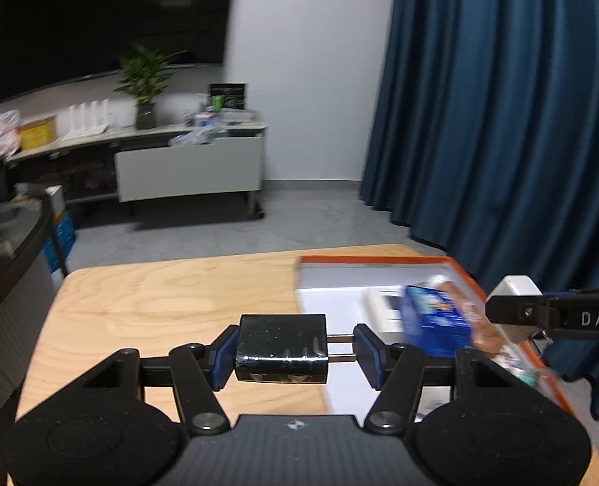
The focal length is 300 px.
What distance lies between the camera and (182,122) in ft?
4.625

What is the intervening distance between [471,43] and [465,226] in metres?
0.838

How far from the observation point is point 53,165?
0.942 metres

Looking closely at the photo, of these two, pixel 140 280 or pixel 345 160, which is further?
pixel 345 160

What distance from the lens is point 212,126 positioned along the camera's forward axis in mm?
1155

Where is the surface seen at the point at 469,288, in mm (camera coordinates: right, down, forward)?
(228, 58, 353)

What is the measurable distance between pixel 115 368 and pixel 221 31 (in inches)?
62.39

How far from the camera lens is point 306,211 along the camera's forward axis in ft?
5.206

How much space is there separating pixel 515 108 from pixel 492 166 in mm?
266

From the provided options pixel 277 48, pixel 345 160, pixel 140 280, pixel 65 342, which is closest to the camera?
pixel 65 342

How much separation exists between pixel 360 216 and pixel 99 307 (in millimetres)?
1449

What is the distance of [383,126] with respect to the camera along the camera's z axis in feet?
5.107

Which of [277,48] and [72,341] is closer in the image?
[72,341]

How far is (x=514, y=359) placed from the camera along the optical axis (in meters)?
0.250

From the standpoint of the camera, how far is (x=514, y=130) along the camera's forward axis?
876 millimetres

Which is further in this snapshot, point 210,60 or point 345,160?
point 345,160

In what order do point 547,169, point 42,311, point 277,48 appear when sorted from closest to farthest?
point 42,311 → point 547,169 → point 277,48

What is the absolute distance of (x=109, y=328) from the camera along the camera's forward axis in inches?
10.89

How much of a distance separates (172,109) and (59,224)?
80.8 cm

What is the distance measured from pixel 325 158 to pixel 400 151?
462 mm

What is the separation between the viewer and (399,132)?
150.0 centimetres

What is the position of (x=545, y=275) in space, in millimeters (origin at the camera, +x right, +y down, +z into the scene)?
(914, 101, 838)

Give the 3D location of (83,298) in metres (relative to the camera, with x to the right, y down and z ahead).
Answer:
(-0.276, 0.066, 0.309)
